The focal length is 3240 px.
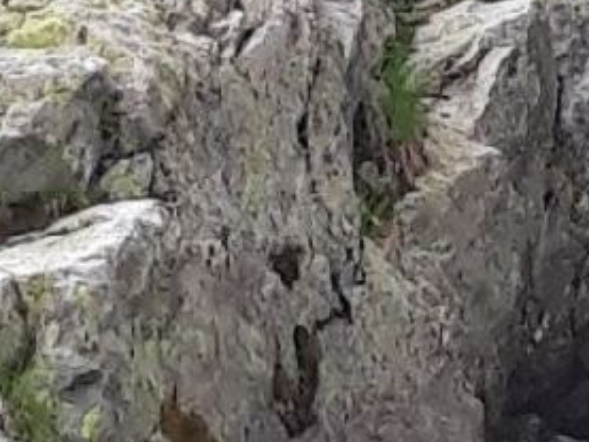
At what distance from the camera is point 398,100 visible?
2019 centimetres

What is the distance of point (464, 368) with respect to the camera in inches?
801

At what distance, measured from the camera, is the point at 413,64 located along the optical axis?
21198mm

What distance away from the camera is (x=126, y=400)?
1605cm

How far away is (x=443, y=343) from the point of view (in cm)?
1996

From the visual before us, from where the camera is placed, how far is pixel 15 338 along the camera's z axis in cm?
1569

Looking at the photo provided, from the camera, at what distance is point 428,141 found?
20.4 metres

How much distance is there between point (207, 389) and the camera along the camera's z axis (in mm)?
16798
